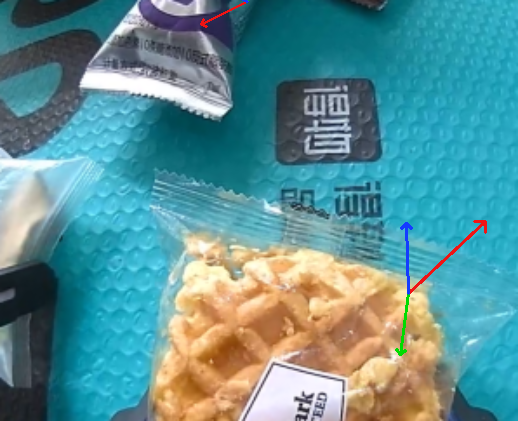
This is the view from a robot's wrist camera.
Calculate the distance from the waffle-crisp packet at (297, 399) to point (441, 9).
0.176 meters.
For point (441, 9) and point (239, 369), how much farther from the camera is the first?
0.076 meters.
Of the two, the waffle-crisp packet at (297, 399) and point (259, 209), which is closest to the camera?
The waffle-crisp packet at (297, 399).
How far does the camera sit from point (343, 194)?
0.134 meters.
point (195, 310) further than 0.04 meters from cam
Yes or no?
Yes.
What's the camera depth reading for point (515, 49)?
0.146 meters.
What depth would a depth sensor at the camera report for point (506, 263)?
0.116 meters.
